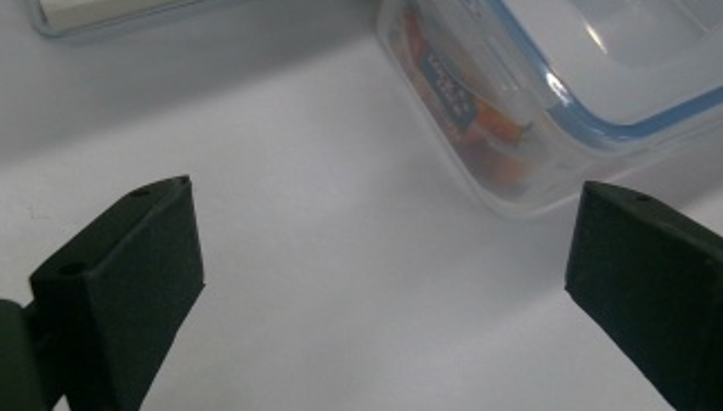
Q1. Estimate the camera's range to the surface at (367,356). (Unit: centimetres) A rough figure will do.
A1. 16

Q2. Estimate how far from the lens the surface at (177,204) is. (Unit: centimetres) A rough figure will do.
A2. 9

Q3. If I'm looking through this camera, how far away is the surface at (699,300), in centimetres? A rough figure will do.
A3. 8

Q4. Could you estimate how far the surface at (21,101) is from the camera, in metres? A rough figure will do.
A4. 0.18

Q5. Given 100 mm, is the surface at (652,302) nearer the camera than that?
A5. yes

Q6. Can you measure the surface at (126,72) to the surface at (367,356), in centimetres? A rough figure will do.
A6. 14

